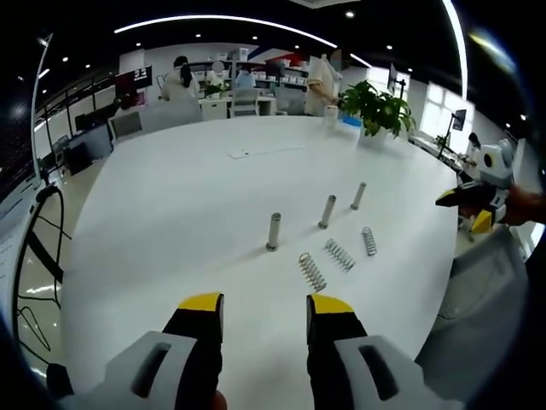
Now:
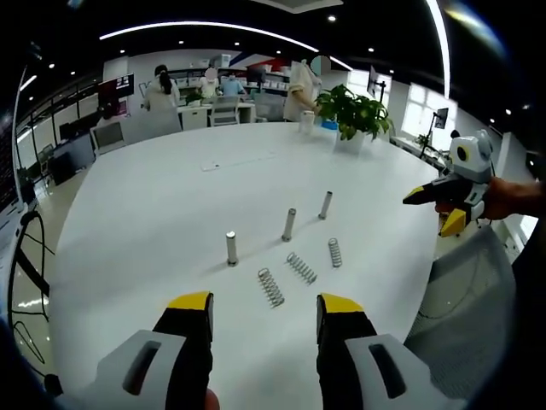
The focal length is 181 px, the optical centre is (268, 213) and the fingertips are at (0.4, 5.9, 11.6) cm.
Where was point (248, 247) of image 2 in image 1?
[288, 232]
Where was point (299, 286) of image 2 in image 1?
[338, 272]
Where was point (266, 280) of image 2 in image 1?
[308, 265]
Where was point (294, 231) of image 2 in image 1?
[331, 218]
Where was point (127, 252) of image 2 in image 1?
[150, 238]
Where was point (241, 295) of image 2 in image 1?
[282, 280]
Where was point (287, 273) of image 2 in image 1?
[326, 259]
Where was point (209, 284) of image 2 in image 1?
[243, 272]
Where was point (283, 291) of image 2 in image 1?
[324, 276]
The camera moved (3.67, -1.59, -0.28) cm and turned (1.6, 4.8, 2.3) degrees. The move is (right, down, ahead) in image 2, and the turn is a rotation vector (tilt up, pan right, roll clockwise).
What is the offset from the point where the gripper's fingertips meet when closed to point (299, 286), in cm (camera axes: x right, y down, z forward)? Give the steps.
In image 1: (338, 272)
Lens distortion: too large to triangulate
Depth ≈ 22.7 cm
Right of the camera ≈ 4.1 cm
Down from the camera ≈ 9.9 cm
From the fingertips = (right, down, depth) - fingertips = (4.1, 9.9, 22.7) - (0.4, 5.9, 11.6) = (3.7, 4.0, 11.1) cm
Between the fingers? no
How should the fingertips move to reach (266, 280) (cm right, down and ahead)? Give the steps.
In image 1: (308, 265)
Lens distortion: small
Corrected for the turn = (308, 265) rotated by (-1.6, -4.8, -2.3) degrees = (295, 268)
Shift in x = 295 - 266 = 29 px
Pixels from centre = 295 - 268 = 27 px
Depth = (focal length · move right - pixels from centre · move ahead) / shift = (181 · 3.67 - 27 · (-0.28)) / 29 = (664.27 - (-7.56)) / 29 = 671.83 / 29 = 23.2 cm
Right of the camera ≈ -0.3 cm
Down from the camera ≈ 9.1 cm
From the fingertips = (right, down, depth) - fingertips = (-0.3, 9.1, 23.2) - (0.4, 5.9, 11.6) = (-0.7, 3.2, 11.6) cm
Between the fingers? no
